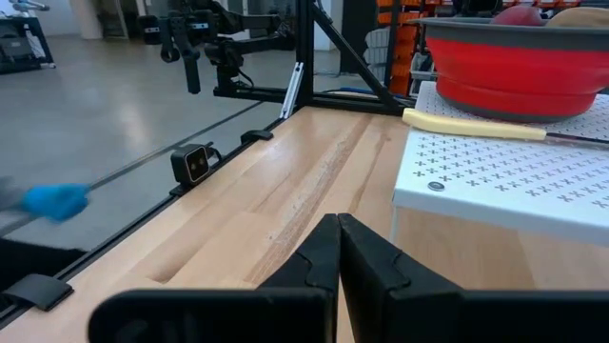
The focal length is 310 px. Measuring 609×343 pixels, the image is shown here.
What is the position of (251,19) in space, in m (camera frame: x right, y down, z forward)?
(-0.143, -0.400, 0.796)

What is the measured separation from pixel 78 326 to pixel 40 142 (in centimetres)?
318.1

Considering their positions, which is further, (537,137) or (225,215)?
(225,215)

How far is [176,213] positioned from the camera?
385 mm

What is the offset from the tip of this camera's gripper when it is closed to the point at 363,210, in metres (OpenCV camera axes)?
(0.063, 0.029, 0.285)

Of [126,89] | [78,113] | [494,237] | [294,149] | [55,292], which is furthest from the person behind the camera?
[126,89]

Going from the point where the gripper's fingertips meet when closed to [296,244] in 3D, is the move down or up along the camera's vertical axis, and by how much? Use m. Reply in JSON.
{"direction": "down", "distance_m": 0.060}

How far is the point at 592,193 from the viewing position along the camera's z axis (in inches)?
6.91

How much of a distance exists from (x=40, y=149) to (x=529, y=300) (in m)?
3.316

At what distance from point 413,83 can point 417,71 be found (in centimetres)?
13.5

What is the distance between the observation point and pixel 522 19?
272mm

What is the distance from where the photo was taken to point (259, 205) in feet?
1.322

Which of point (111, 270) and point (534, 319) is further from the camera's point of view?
point (111, 270)

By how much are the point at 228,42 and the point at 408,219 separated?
656 mm

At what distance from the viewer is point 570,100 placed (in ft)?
0.834

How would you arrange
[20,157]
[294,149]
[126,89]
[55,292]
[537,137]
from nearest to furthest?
[537,137] < [55,292] < [294,149] < [20,157] < [126,89]

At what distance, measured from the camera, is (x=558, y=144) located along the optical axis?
0.781ft

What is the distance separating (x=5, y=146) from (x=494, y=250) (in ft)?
11.463

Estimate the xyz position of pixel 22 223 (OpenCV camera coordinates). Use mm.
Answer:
(-1577, 278, 1689)

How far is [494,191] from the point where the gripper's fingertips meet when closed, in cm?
12.0

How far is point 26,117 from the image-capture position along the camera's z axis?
3.149 metres

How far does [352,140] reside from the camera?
23.35 inches

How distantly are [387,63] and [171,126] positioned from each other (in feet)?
6.833

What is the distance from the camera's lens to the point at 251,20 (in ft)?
2.616

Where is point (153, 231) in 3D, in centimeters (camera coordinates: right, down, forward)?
(-17.8, 6.7, 35.5)

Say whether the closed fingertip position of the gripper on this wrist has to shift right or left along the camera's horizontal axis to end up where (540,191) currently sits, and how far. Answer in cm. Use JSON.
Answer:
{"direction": "right", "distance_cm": 12.7}

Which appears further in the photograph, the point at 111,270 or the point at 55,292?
the point at 111,270
